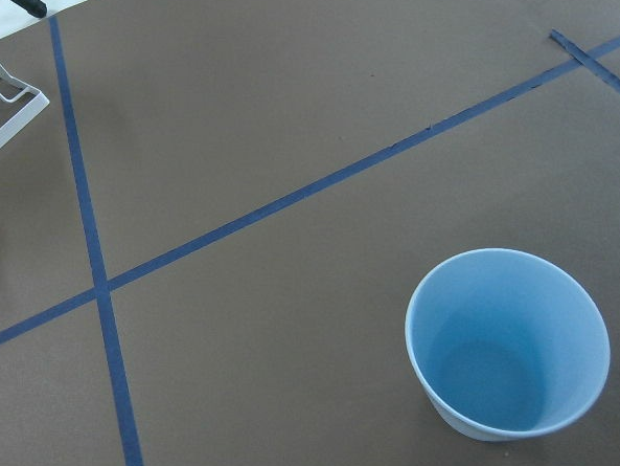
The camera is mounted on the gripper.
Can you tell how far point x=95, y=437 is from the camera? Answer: Approximately 292 millimetres.
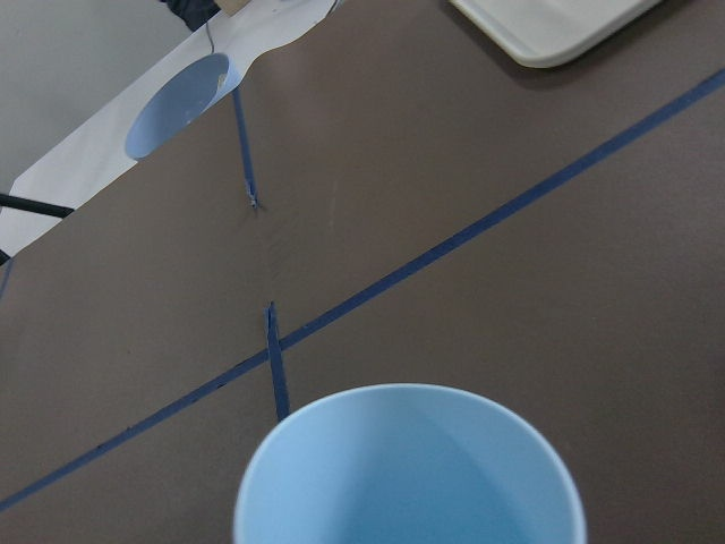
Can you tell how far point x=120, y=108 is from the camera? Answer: Approximately 1188 millimetres.
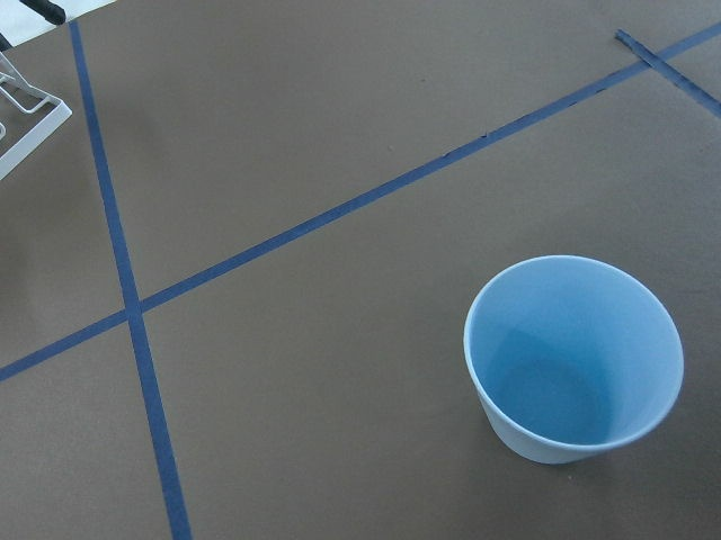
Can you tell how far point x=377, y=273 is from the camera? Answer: Approximately 324 millimetres.
